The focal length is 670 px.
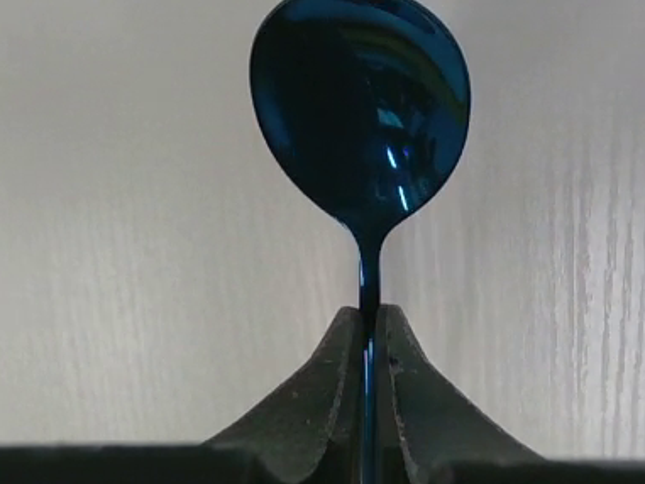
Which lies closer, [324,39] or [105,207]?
[324,39]

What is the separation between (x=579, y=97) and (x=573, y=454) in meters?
0.107

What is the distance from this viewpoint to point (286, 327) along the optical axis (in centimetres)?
20.3

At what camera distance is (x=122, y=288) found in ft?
0.686

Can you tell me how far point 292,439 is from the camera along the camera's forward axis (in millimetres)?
79

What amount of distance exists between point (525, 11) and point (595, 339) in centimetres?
9.5

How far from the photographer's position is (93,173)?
0.665 ft

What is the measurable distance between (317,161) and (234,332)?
87mm

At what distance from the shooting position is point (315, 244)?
19.6cm

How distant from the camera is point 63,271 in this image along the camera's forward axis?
211 millimetres

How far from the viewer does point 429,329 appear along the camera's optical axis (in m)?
0.196

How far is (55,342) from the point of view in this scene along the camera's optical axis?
0.216 metres

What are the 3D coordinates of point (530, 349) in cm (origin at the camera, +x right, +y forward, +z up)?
(6.2, 19.2, -3.2)

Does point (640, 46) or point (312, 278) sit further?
point (312, 278)

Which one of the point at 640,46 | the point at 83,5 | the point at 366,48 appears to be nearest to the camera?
the point at 366,48

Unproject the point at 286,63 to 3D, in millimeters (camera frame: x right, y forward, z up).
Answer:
(-7, 130, 35)

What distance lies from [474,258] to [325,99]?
7.9 cm

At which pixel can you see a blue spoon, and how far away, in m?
[359,97], 0.130 m
